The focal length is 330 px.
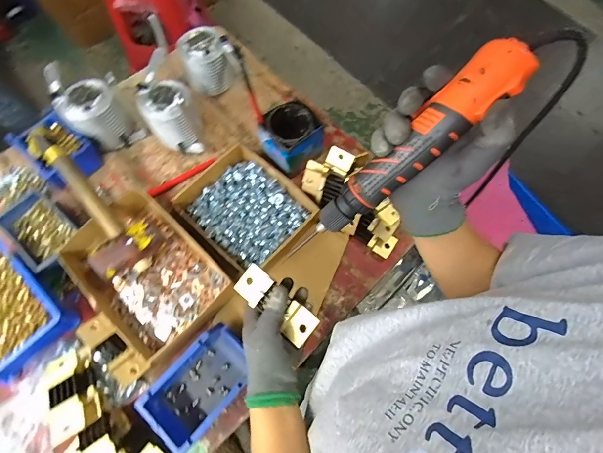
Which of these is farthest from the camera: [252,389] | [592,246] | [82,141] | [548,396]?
[82,141]

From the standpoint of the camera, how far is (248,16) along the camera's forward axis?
1883mm

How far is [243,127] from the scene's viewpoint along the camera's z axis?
75.8 cm

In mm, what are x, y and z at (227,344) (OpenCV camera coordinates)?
(-123, 197, 558)

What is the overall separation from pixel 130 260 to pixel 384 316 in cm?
43.7

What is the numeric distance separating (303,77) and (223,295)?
1.737 metres

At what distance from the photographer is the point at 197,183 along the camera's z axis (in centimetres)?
64.6

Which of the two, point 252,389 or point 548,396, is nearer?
point 548,396

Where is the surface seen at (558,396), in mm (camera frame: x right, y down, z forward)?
(159, 105, 206)

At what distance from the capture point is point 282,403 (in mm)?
395

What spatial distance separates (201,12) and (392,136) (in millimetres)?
1633

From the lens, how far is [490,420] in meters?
0.221

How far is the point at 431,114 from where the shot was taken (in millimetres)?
290

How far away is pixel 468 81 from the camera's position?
27.4 cm

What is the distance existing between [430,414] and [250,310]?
0.883 feet

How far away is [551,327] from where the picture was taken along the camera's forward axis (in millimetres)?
232

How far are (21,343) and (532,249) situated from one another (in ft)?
2.284

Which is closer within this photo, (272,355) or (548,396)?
(548,396)

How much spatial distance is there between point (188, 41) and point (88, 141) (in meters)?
0.284

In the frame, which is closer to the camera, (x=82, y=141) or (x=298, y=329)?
(x=298, y=329)

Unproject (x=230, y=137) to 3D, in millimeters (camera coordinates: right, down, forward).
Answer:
(-156, -195, 735)

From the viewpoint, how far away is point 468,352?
0.259 metres

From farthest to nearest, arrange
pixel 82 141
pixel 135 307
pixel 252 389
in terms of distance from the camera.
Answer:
pixel 82 141 → pixel 135 307 → pixel 252 389
